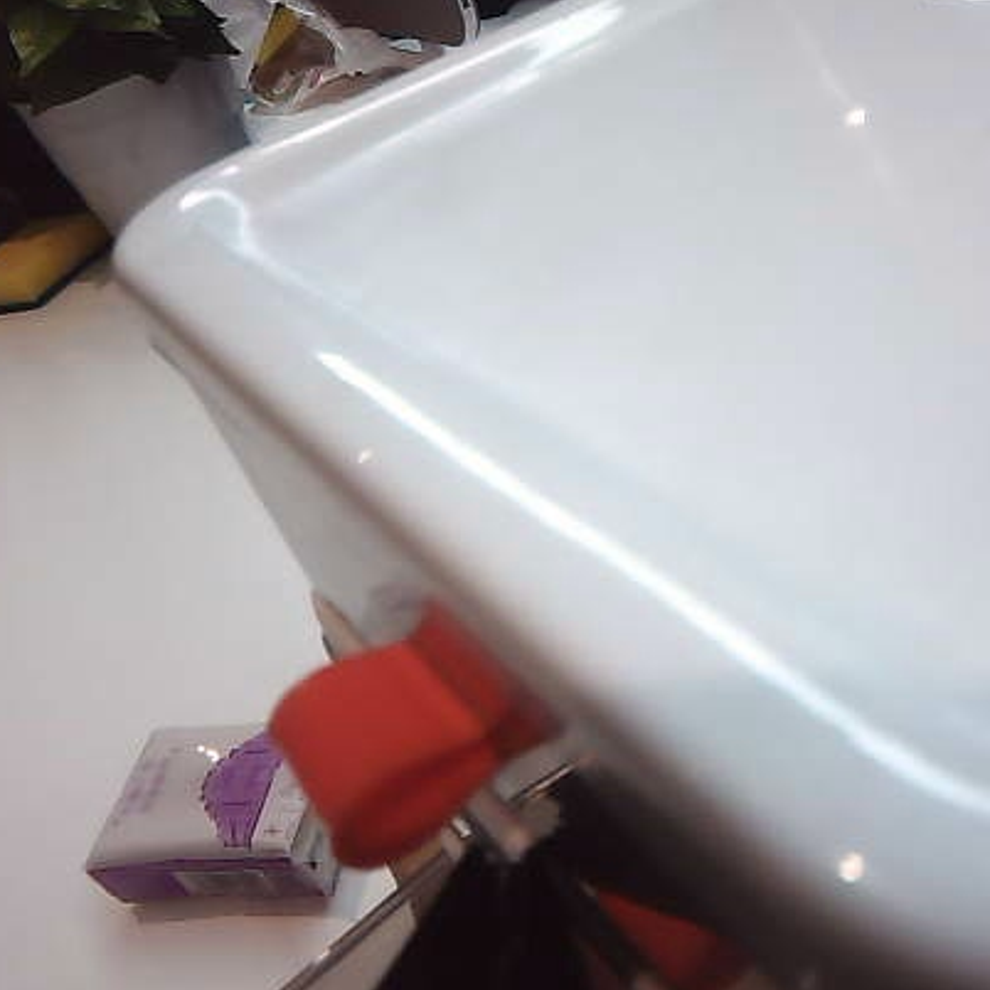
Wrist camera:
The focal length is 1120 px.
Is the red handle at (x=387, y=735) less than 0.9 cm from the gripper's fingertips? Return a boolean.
false
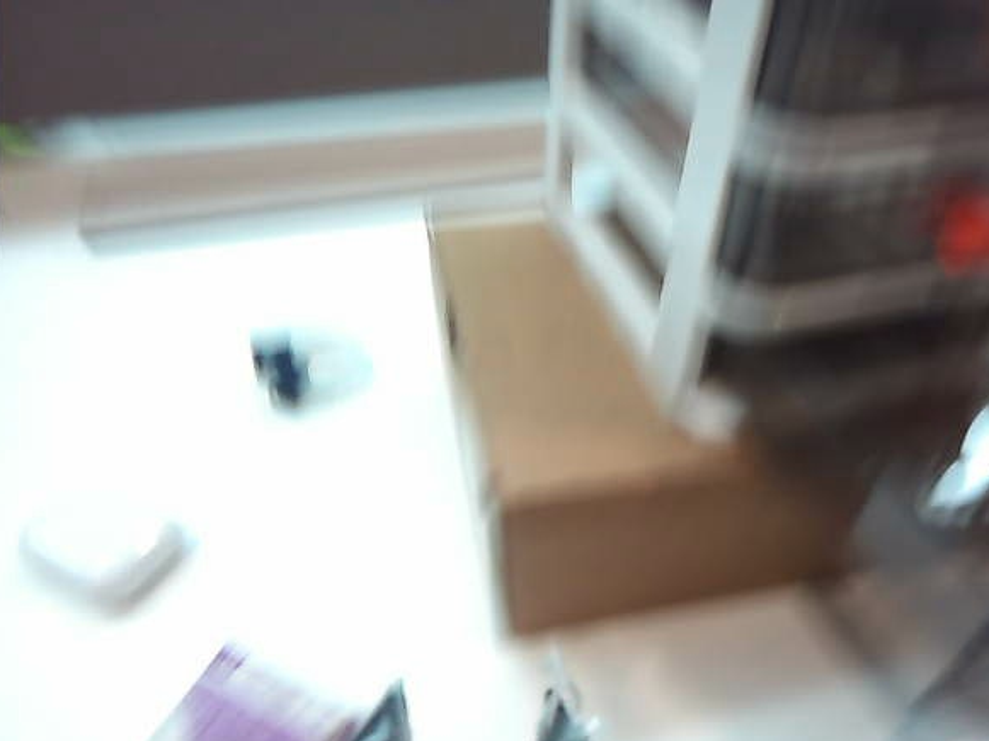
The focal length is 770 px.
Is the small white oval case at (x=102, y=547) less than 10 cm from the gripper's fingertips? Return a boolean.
false
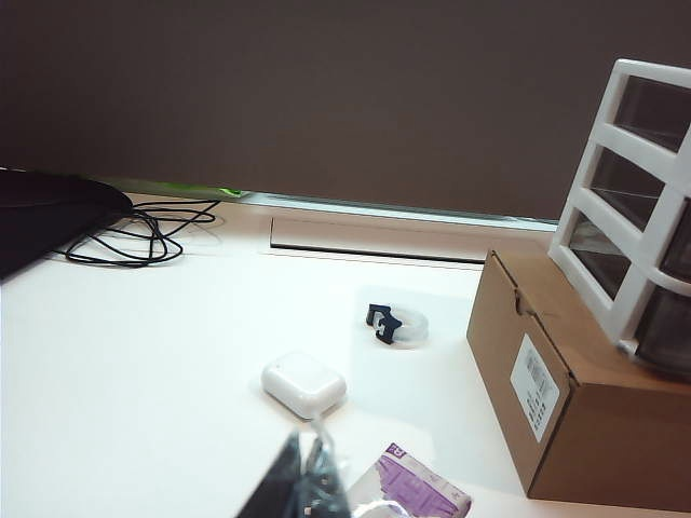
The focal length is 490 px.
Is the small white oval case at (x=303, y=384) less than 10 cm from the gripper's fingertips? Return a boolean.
false
